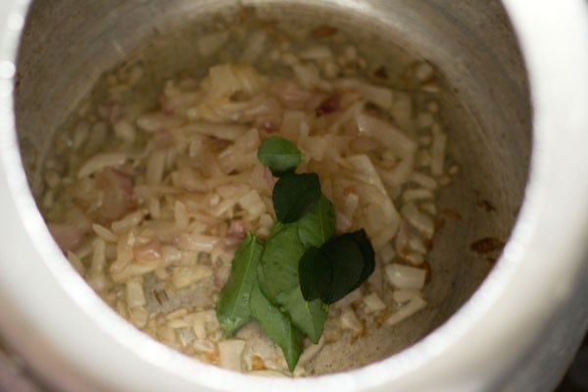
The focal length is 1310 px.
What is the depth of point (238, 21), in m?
0.464
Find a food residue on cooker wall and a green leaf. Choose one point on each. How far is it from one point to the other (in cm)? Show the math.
Food residue on cooker wall: pixel (486, 245), depth ≈ 43.2 cm
Green leaf: pixel (239, 286), depth ≈ 39.6 cm
Gap in the image plane ≈ 8.1 cm
Depth gap = 43.2 - 39.6 = 3.6 cm
Straight-line distance = √(gap in the image plane² + depth gap²) = √(8.1² + 3.6²) = 8.9 cm
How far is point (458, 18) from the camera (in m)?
0.432
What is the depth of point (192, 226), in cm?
42.1
